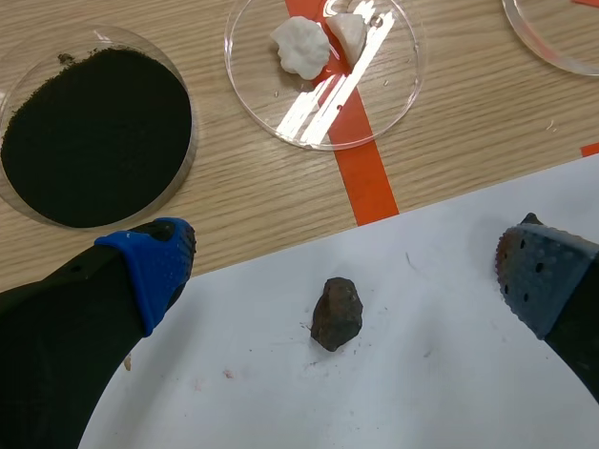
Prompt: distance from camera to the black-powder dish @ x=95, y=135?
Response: 6.4 inches from the camera.

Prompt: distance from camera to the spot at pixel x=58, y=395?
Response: 2.6 inches from the camera.

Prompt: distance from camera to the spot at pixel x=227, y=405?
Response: 6.1 inches from the camera.

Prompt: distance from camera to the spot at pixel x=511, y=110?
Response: 7.1 inches from the camera.

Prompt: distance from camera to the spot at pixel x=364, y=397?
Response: 6.3 inches from the camera.

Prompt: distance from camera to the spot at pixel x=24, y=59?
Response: 6.7 inches from the camera.

